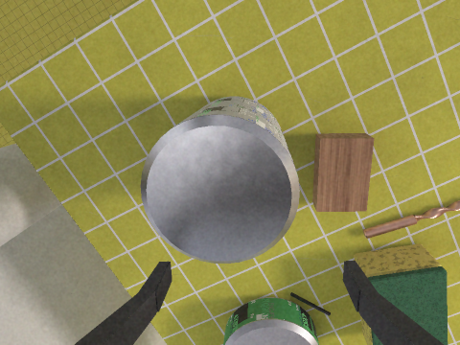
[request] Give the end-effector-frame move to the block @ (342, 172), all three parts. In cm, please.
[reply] Right by 6.3 centimeters / up by 2.6 centimeters / forward by 8.8 centimeters
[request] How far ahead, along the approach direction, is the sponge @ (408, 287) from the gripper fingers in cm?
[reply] 7.0 centimeters
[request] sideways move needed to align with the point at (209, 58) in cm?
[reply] Left by 3.4 centimeters
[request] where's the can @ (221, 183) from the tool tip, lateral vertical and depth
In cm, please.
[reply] Left by 1.6 centimeters / up by 4.6 centimeters / back by 0.2 centimeters
